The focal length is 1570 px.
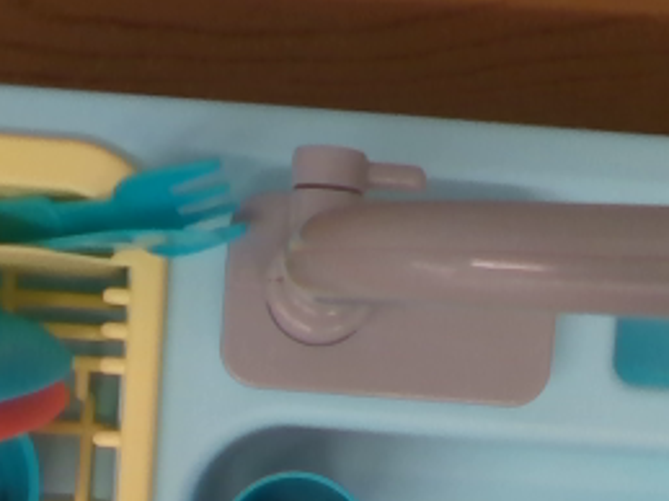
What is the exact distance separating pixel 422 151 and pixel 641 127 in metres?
0.13

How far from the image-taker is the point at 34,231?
1.373 ft

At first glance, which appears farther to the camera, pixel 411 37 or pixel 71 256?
pixel 411 37

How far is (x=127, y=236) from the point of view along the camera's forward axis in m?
0.38

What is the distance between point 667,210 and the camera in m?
0.25

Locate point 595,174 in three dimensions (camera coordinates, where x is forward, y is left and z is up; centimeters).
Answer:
(41.4, -6.7, 1.9)

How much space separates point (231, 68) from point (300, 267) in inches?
9.98

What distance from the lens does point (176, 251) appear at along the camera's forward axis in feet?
1.28

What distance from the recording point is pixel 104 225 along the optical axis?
0.40m

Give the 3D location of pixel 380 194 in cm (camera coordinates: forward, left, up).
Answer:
(40.3, -1.2, 1.4)

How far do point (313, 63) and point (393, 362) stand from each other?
154mm

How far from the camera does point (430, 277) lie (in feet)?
0.84

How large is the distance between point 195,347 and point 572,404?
100mm

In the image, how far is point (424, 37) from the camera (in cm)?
52.4

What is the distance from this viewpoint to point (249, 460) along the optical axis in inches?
17.18

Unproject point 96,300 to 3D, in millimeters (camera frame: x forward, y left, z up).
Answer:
(433, 66, -14)

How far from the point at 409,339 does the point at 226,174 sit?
6.5 cm

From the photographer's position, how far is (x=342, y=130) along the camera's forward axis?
0.42 metres

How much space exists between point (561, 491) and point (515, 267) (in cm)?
23.8

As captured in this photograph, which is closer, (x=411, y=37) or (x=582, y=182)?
(x=582, y=182)
